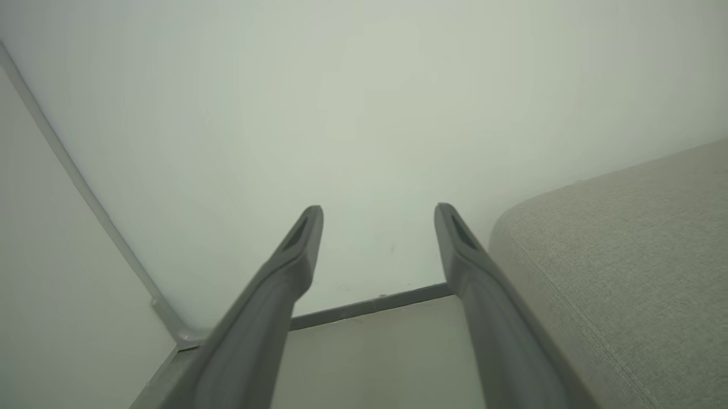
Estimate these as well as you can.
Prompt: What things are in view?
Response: There are two gripper fingers, pale walls, a strip of trim along the wall, a floor and a piece of grey upholstered furniture.

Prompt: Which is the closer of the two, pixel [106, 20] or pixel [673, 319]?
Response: Pixel [673, 319].

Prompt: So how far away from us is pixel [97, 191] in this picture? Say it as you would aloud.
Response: Seventy-eight centimetres.

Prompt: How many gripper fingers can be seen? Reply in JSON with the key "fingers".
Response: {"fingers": 2}

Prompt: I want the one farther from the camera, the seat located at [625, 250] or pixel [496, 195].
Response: Pixel [496, 195].

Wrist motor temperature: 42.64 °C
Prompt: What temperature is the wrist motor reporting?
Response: 42.64 °C

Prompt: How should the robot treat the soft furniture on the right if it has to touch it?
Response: Press gently with the gripper and avoid scraping or snagging the fabric.

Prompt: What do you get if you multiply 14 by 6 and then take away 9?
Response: You get 75, because 14 times 6 is 84 and 84 minus 9 is 75.

